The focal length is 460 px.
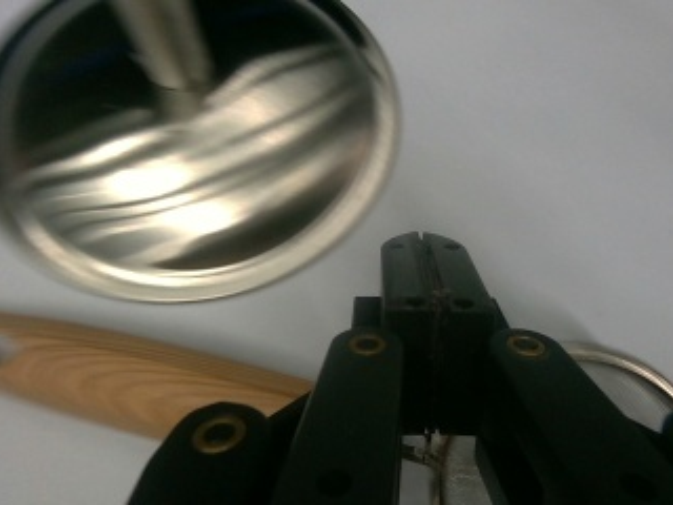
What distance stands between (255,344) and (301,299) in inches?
0.77

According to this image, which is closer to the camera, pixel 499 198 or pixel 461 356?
pixel 461 356

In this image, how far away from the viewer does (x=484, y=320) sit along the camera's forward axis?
7.6 centimetres

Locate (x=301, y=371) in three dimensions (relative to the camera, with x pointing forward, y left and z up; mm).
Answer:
(141, 10, -36)

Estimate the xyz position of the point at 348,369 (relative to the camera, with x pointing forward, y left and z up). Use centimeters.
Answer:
(6.7, -0.2, -1.7)

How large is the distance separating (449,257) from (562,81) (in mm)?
133

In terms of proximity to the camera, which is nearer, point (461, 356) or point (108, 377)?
point (461, 356)

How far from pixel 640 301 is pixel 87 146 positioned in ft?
0.641

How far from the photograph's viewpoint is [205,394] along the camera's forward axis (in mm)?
111

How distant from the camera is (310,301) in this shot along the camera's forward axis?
14.8 centimetres

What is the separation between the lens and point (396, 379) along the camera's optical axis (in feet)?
0.210

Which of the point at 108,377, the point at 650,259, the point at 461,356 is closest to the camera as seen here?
the point at 461,356

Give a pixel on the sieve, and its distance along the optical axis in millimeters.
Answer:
(631, 373), 142 millimeters

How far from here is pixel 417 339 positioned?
3.05 inches

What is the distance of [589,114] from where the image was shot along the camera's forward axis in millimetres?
177

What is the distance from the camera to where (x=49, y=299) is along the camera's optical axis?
147mm

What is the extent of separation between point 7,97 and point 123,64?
0.039m

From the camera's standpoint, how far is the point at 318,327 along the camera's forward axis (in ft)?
0.477
